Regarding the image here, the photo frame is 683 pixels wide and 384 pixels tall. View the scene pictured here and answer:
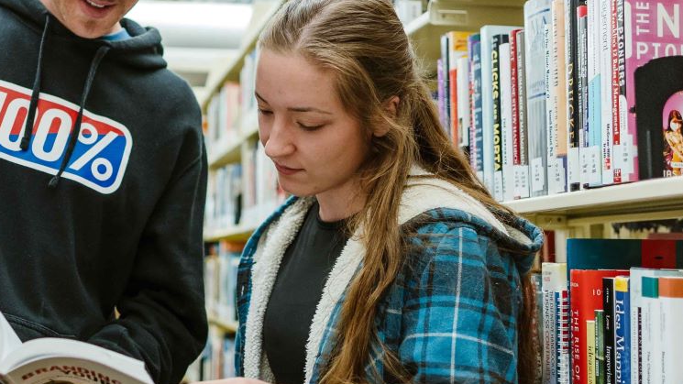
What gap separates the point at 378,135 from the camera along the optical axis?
126 cm

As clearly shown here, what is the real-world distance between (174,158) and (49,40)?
0.82 ft

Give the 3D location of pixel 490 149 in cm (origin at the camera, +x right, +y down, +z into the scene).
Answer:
(25, -7, 159)

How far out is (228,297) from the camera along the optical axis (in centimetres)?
402

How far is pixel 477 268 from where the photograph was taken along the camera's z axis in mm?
1069

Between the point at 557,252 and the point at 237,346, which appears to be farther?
the point at 557,252

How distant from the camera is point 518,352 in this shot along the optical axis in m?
1.24

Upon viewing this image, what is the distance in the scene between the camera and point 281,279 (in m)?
1.33

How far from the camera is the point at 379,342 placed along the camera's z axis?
43.3 inches

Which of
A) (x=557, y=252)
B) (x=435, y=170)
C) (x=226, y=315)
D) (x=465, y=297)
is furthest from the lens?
(x=226, y=315)

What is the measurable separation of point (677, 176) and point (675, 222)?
1.07 m

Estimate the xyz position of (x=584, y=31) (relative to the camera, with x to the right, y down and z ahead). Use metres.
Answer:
(0.32, -0.22, 1.29)

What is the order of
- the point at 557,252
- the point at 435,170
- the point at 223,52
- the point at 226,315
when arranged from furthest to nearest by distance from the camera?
the point at 223,52, the point at 226,315, the point at 557,252, the point at 435,170

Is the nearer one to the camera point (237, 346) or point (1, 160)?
point (1, 160)

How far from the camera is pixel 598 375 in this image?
1194 millimetres

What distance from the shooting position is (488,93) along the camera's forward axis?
160 cm

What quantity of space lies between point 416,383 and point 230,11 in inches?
195

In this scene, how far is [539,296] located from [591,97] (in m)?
0.32

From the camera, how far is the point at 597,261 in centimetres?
132

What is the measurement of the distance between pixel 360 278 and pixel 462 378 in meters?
0.18

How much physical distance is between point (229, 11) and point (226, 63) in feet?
4.48

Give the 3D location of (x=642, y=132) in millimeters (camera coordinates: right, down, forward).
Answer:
(361, -72, 1166)
